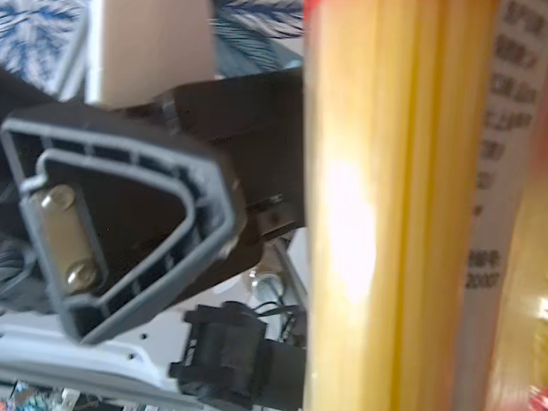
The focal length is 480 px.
(1) Tell me if the point at x=187, y=8 is nearer to the camera than 30 centimetres.
Solution: Yes.
(2) What's the depth of the point at x=197, y=209 in this frame? Reply in plain English.
Solution: Close to 11.2 centimetres.
(3) Are the camera and the point at x=41, y=242 less than 28 centimetres apart?
Solution: Yes.
(4) Tell me the distance between the camera and the point at x=204, y=37. Reply in plain English.
Solution: Looks like 19.3 centimetres.
(5) Can you tell how much farther the camera is from the point at x=232, y=40 than from the point at x=93, y=33? Reply in plain English.
Solution: About 55.1 centimetres further away.
(6) what depth is the point at x=269, y=232 at
Reply in plain English.
Solution: About 20.7 centimetres from the camera.
